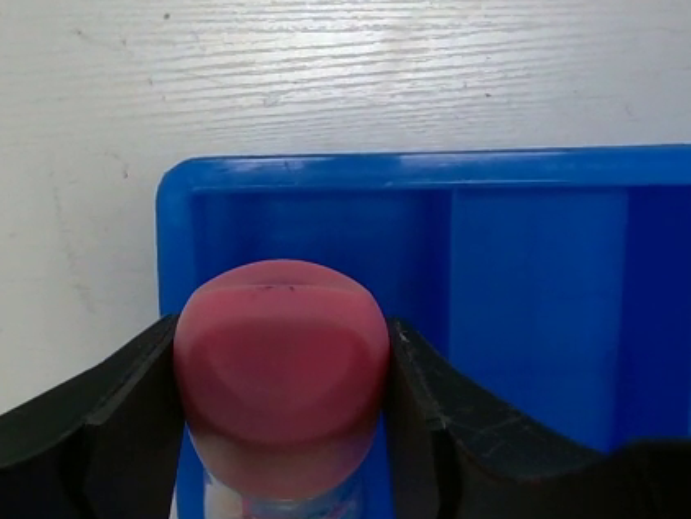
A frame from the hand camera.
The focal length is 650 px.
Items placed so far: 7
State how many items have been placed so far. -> So far, 7 items have been placed.
What's the distance from my viewpoint to pixel column 641, row 393? A rough figure will do. -> roughly 0.29 metres
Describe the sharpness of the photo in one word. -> Soft
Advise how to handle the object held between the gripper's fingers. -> Keep a steady, moderate grip on its rounded sides so it doesn't slip, and lift it clear of the tray walls before moving it sideways.
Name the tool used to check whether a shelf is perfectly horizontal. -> A spirit level
I need to know which is nearer the camera, pixel column 564, row 352 or the spot near column 282, row 356. -> the spot near column 282, row 356
Give the depth of pixel column 470, row 454 relative to the camera. A rough figure will do. -> roughly 0.07 metres
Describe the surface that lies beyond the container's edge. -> It is a pale, whitish surface with a fine wood-grain texture and a few small dark specks.
